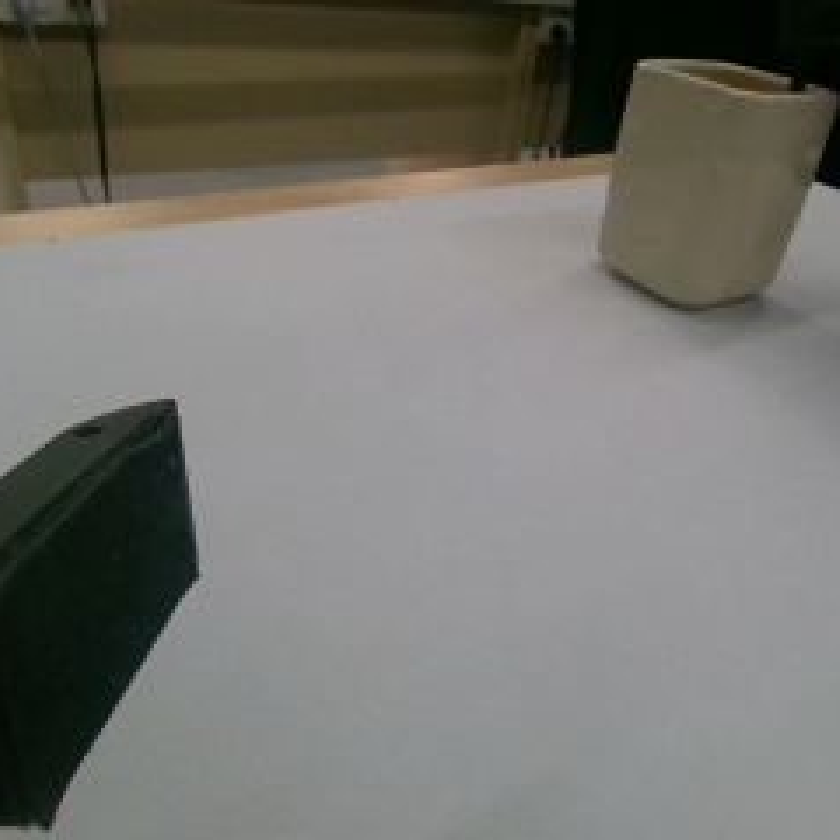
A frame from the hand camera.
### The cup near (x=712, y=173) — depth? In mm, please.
Approximately 355 millimetres.

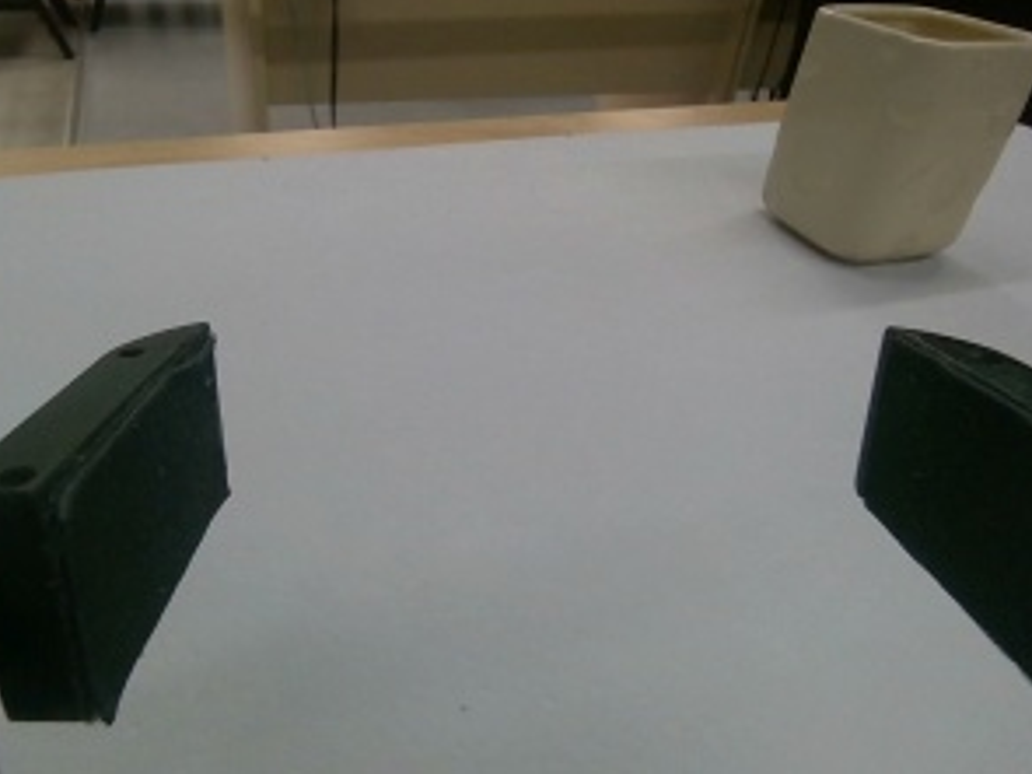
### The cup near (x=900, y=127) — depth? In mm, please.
Approximately 340 millimetres.

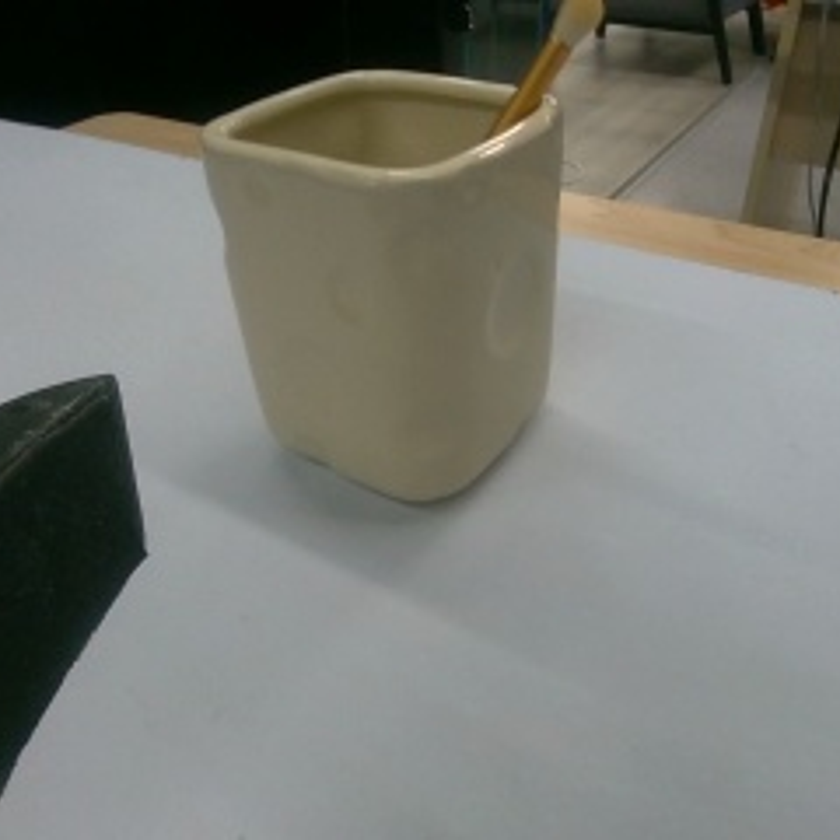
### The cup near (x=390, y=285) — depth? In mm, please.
Approximately 187 millimetres.

